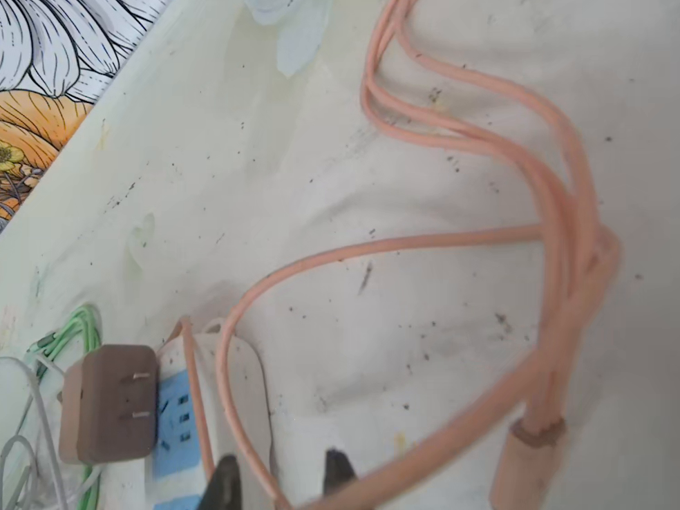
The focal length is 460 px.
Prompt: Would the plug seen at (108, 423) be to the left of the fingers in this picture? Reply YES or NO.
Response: YES

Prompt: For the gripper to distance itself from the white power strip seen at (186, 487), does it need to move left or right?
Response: Right

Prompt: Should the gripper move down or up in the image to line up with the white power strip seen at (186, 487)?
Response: Down

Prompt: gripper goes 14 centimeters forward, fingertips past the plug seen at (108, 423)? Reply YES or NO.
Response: YES

